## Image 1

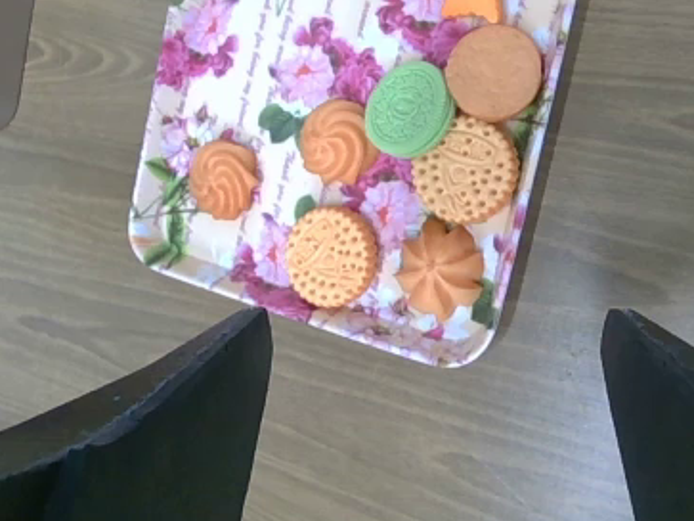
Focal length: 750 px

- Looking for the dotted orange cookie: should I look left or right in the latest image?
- right
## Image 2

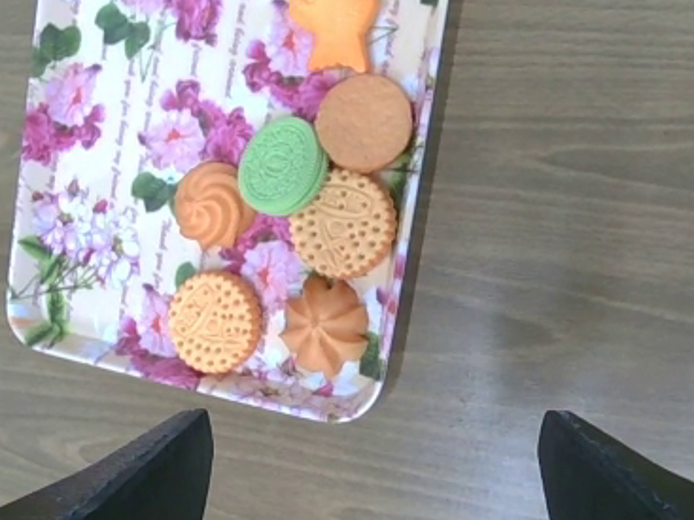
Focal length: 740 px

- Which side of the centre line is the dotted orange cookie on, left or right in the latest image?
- left
